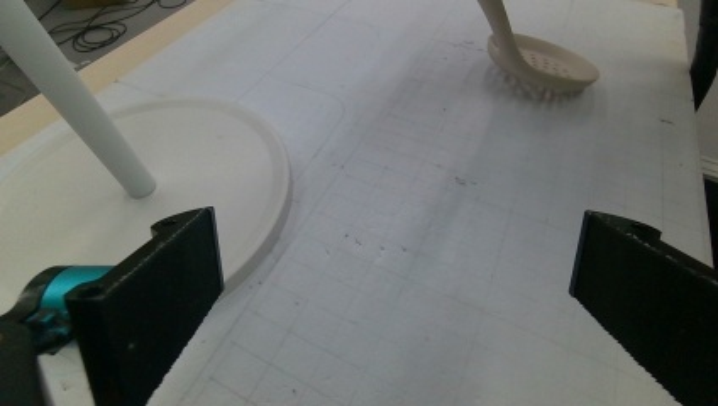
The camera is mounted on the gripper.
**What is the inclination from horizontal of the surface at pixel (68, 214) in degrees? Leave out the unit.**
1

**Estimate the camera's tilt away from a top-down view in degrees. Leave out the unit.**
38

